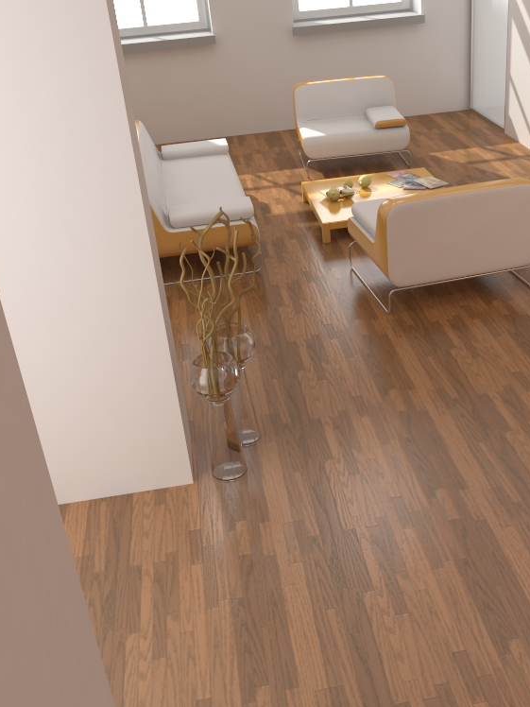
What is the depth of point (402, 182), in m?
6.408
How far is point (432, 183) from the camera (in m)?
6.321
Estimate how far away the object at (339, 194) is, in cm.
617.8
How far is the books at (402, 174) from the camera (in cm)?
655.9
